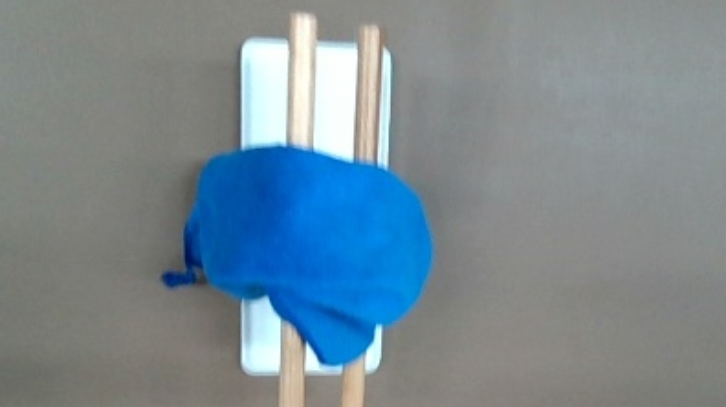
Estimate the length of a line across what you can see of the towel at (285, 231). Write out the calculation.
Real size ~ 15.4 cm
Edges: (198, 188), (416, 297)
Size in pixels = sqrt((416 - 198)**2 + (297 - 188)**2) = 244 px
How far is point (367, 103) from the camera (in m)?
0.412
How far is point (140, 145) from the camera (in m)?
0.497
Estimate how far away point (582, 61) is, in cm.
53.4
